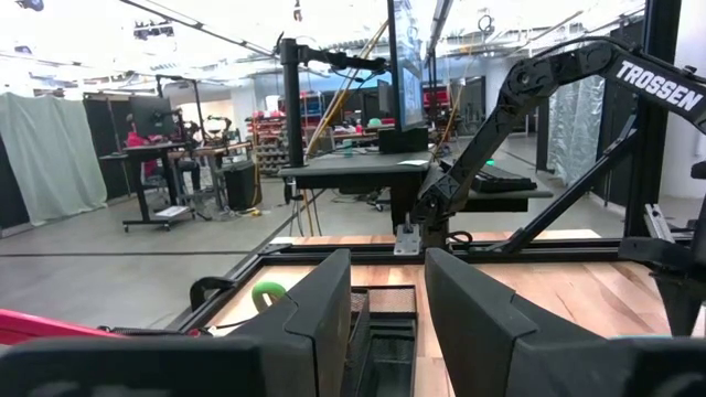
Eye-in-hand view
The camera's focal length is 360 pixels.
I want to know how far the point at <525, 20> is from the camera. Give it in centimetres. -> Estimated at 443.9cm.
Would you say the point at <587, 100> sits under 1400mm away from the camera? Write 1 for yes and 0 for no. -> 0
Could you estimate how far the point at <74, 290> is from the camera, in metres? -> Roughly 2.681m from the viewpoint.
